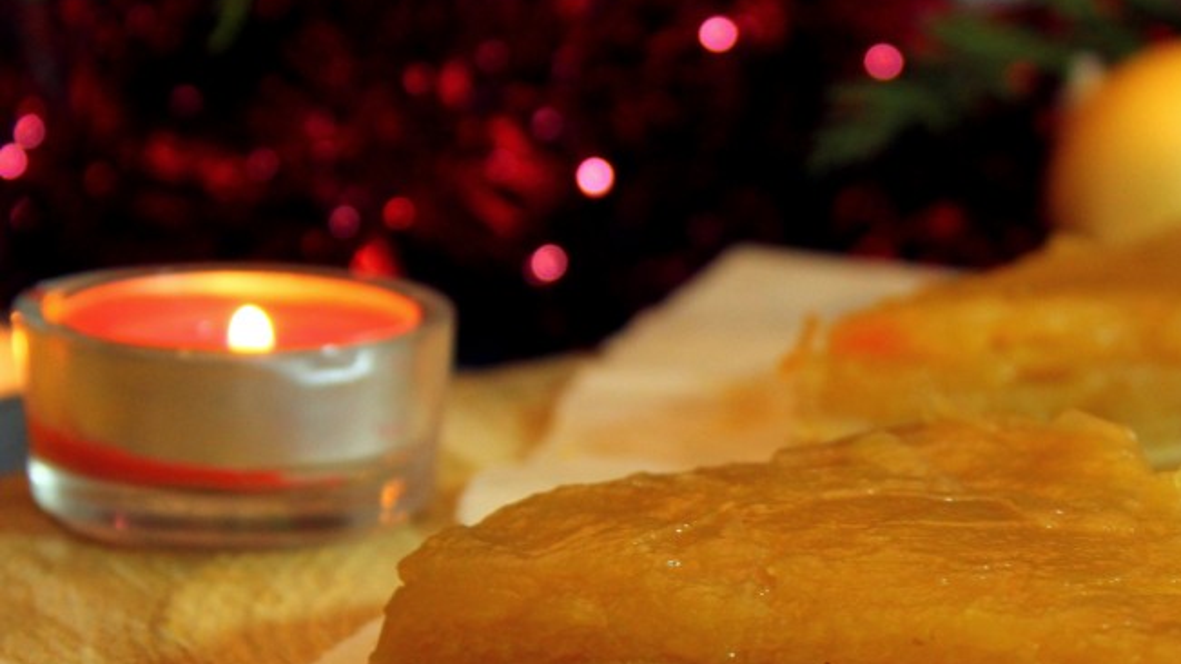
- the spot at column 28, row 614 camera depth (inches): 13.3
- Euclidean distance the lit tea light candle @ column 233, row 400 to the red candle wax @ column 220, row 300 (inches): 1.3
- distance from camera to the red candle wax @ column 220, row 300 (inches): 14.9
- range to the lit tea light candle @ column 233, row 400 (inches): 13.8
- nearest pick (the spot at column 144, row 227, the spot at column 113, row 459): spot at column 113, row 459
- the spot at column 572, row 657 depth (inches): 12.1
